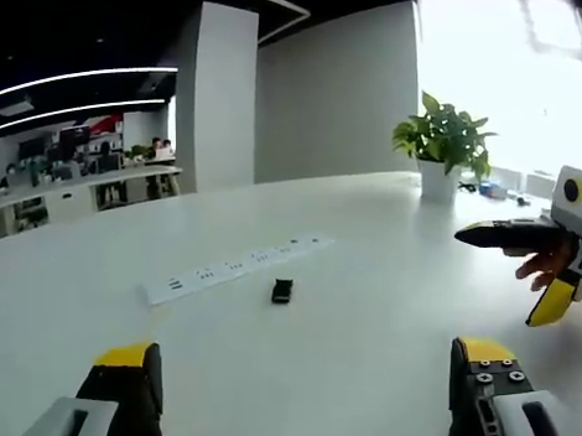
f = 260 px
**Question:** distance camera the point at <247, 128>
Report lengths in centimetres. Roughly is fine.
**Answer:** 261 cm

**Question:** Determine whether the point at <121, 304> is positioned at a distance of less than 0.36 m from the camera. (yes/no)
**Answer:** yes

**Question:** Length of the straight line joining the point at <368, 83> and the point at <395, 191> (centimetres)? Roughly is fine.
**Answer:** 190 cm

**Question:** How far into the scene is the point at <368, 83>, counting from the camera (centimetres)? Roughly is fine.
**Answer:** 228 cm

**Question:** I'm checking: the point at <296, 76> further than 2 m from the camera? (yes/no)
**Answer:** yes

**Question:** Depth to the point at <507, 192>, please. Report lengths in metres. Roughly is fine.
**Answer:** 0.89 m

